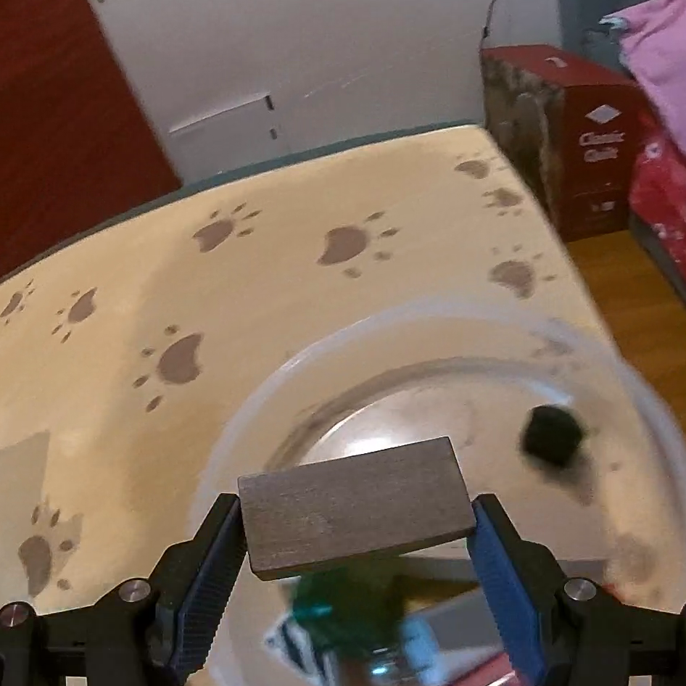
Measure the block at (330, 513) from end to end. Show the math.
Physical size ≈ 5.9 cm
Endpoints: (245, 530), (466, 487)
Apparent size = sqrt((466 - 245)^2 + (530 - 487)^2) = 225 px
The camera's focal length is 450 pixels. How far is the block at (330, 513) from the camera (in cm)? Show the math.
Distance from the camera = focal length * physical size / apparent size = 450 * 5.9 / 225 = 11.8 cm
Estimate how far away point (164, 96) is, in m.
1.26
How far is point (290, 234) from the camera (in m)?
0.34
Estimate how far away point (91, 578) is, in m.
0.22
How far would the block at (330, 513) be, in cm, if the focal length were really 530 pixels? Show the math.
Distance from the camera = focal length * physical size / apparent size = 530 * 5.9 / 225 = 13.9 cm
